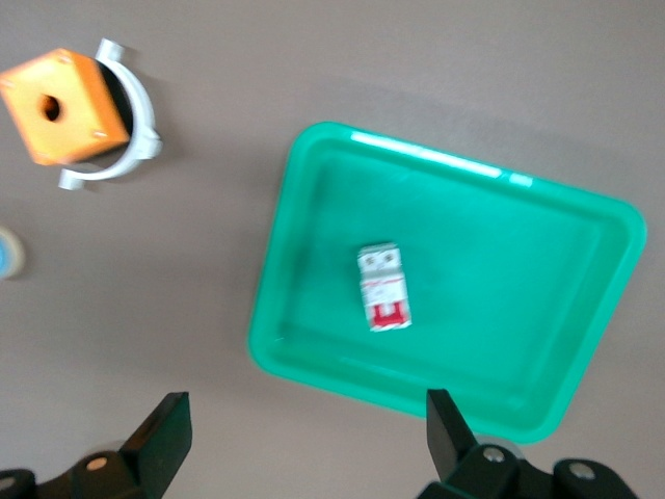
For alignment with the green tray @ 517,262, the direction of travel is right.
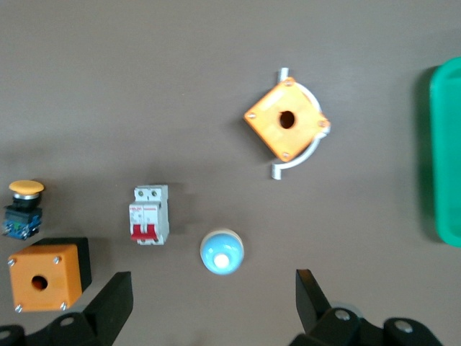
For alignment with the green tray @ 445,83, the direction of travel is right.
